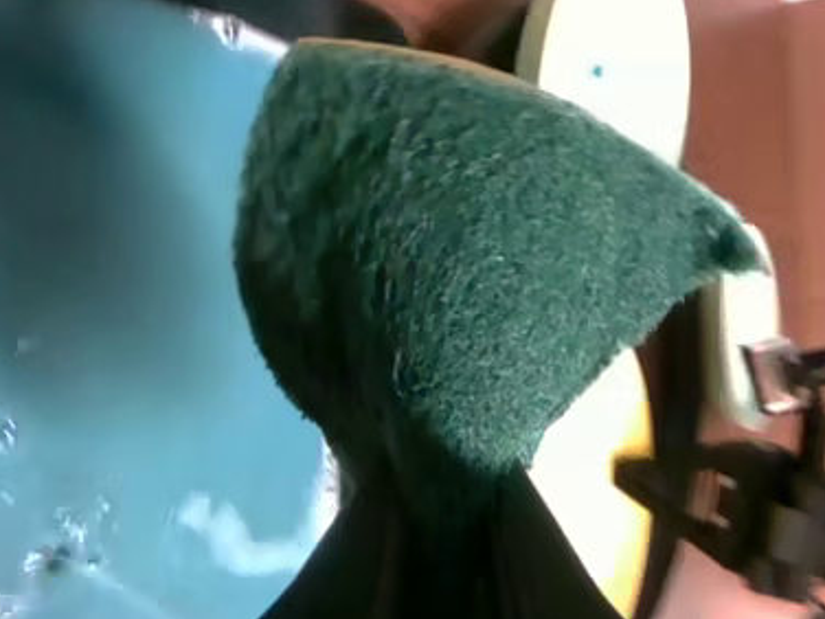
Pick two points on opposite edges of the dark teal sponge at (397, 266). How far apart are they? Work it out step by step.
Real span ≈ 5.2 cm
Edges: (274, 372), (579, 111)
Span in the image = √((579 − 274)² + (372 − 111)²) = 401 px
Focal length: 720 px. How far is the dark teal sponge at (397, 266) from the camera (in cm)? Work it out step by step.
Distance from the camera = focal length × real span / span in the image = 720 × 5.2 / 401 = 9.3 cm
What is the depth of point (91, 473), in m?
0.176
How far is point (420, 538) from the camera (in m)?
0.081
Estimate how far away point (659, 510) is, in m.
0.432
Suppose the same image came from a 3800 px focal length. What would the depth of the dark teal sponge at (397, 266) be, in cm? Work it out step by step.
Distance from the camera = focal length × real span / span in the image = 3800 × 5.2 / 401 = 49.3 cm
